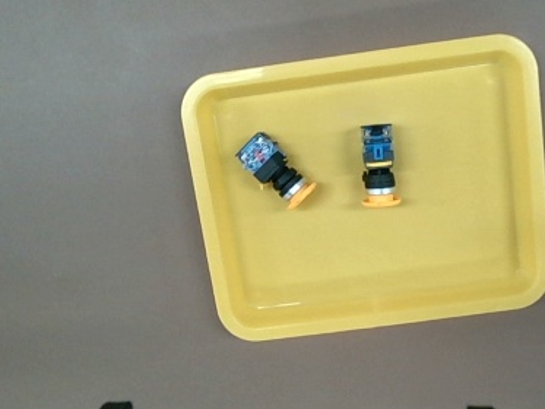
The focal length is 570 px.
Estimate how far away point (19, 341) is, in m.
0.604
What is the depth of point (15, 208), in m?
0.578
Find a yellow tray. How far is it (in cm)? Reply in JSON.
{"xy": [332, 263], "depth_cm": 58.0}
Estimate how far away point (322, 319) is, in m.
0.568
